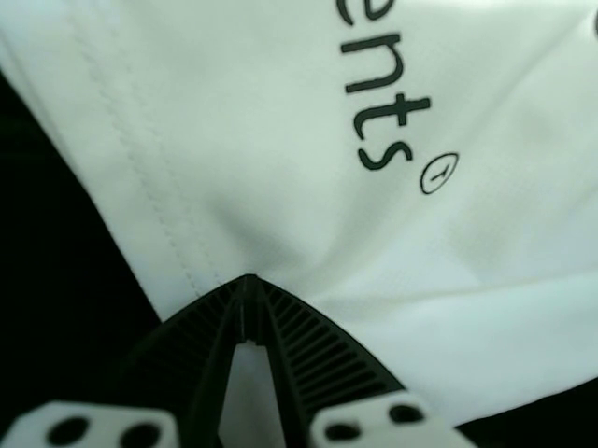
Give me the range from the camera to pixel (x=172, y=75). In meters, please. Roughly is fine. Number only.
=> 0.13
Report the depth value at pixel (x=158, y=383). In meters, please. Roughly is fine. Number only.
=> 0.10
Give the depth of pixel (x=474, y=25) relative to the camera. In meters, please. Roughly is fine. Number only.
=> 0.14
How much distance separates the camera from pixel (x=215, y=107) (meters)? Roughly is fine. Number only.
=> 0.13
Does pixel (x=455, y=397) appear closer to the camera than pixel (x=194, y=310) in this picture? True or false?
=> False
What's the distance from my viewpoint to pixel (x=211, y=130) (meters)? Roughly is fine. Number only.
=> 0.13
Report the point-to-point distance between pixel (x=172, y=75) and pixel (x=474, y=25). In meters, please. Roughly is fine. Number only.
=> 0.10
